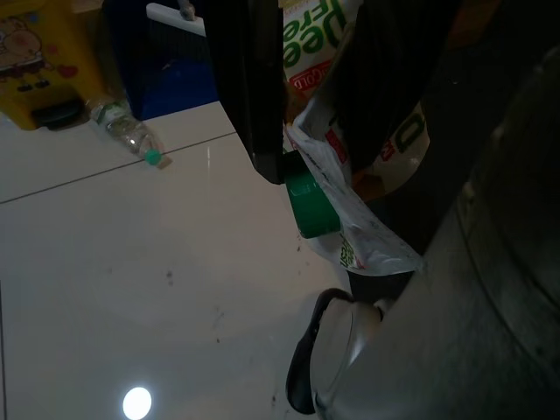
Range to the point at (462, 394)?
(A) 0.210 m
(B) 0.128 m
(B)
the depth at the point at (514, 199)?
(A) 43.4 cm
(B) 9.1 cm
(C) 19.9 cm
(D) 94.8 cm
(B)
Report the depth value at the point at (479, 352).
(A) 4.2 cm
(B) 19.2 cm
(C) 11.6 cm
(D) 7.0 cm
(C)
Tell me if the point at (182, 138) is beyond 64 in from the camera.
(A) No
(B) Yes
(A)
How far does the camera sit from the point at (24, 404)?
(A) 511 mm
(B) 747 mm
(A)
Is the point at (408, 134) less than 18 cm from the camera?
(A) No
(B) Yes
(B)
